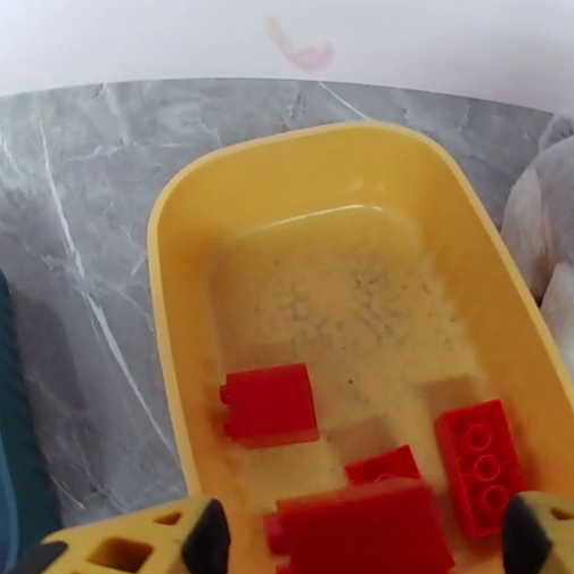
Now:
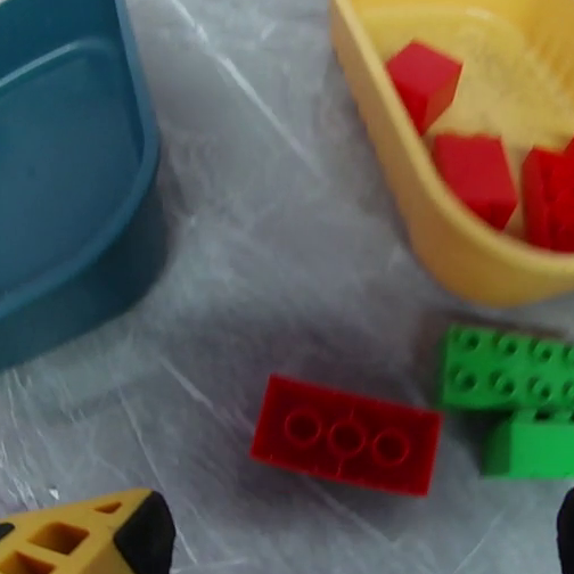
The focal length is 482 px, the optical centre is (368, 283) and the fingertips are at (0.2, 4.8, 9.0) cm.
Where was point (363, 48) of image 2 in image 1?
[166, 382]
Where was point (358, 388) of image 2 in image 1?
out of view
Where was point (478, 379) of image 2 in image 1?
out of view
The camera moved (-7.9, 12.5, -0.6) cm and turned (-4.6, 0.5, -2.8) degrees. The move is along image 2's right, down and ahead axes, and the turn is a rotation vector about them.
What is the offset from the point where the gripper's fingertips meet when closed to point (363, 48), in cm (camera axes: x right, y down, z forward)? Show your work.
Match in image 1: (166, 382)
Lens distortion: too large to triangulate
Depth by eye ≈ 18.4 cm
Right of the camera ≈ -0.2 cm
Down from the camera ≈ -9.9 cm
Offset = (right, down, depth) − fingertips = (-0.2, -9.9, 18.4) − (0.2, 4.8, 9.0) = (-0.4, -14.7, 9.4) cm
Between the fingers? no
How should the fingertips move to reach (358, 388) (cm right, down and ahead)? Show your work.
Match in image 1: out of view, so can't triangulate
Depth by eye ≈ 19.0 cm
Right of the camera = (x − centre x) × depth / focal length = (358 − 368) × 19.0 / 482 = -0.4 cm
Down from the camera = (y − centre y) × depth / focal length = (388 − 283) × 19.0 / 482 = 4.1 cm
Offset = (right, down, depth) − fingertips = (-0.4, 4.1, 19.0) − (0.2, 4.8, 9.0) = (-0.6, -0.7, 10.0) cm
Between the fingers? no
